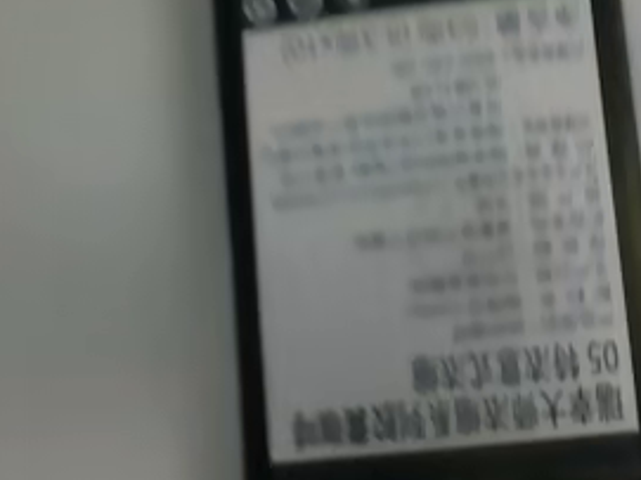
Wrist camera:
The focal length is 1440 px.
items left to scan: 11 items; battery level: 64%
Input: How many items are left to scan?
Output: 11 items
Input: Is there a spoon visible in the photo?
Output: No, there is no spoon in view.
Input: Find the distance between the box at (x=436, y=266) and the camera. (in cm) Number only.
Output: 21.7
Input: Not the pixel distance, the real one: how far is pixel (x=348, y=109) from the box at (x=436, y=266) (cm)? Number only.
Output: 2.8
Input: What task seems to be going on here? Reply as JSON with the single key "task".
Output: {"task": "viewing a printed product label up close"}
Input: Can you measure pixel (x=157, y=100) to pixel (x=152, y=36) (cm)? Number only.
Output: 1.2
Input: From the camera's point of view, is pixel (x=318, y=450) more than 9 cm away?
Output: yes
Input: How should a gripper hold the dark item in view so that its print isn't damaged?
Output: Gently, by its edges
